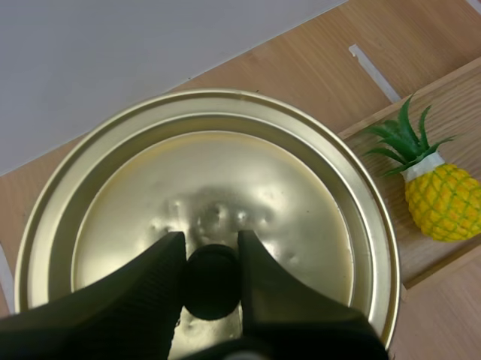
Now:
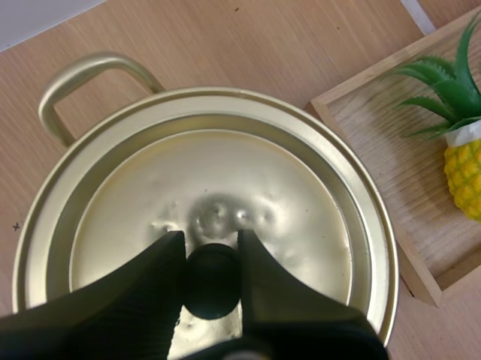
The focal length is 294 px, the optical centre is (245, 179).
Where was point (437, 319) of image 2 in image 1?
[412, 318]
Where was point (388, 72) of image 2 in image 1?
[362, 131]
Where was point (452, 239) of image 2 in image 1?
[419, 253]
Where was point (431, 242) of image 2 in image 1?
[401, 255]
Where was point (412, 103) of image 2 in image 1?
[376, 151]
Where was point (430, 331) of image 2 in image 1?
[406, 328]
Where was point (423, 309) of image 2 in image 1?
[400, 309]
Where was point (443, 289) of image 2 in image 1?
[408, 289]
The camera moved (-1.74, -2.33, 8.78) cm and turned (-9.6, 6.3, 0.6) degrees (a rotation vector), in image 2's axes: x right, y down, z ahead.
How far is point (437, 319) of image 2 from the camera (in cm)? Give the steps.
Same point in image 1: (412, 318)
Lens distortion: small
Corrected for the turn = (412, 318) rotated by (9.6, -6.3, -0.6) degrees = (364, 255)
Disparity in x = 364 - 437 = -73 px
Pixels from centre = 364 - 245 = 119 px
Depth = (focal length × move right - pixels from centre × move ahead) / disparity = (294 × (-1.74) - 119 × 8.78) / (-73) = (-511.56 - 1044.82) / (-73) = -1556.38 / (-73) = 21.3 cm
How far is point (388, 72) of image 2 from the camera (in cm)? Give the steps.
Same point in image 1: (362, 131)
Lens distortion: small
Corrected for the turn = (362, 131) rotated by (9.6, -6.3, -0.6) degrees = (329, 80)
Disparity in x = 329 - 388 = -59 px
Pixels from centre = 329 - 245 = 84 px
Depth = (focal length × move right - pixels from centre × move ahead) / disparity = (294 × (-1.74) - 84 × 8.78) / (-59) = (-511.56 - 737.52) / (-59) = -1249.08 / (-59) = 21.2 cm
